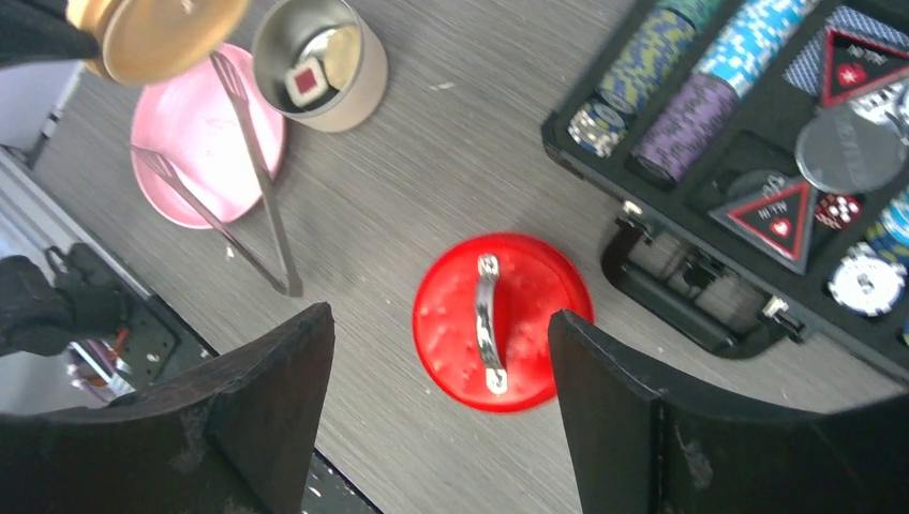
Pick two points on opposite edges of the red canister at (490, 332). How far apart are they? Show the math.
Real size ≈ 10.5 cm
Opposite edges: (456, 400), (538, 239)
Size in pixels = √((538 - 456)² + (400 - 239)²) = 181 px
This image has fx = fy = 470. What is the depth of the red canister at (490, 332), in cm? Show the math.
Depth = focal length · real size / size in pixels = 470 · 10.5 / 181 = 27.3 cm
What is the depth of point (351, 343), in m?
0.470
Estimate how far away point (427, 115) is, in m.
0.450
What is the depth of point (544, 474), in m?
0.414
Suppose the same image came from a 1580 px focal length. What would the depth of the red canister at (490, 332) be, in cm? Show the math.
Depth = focal length · real size / size in pixels = 1580 · 10.5 / 181 = 91.7 cm
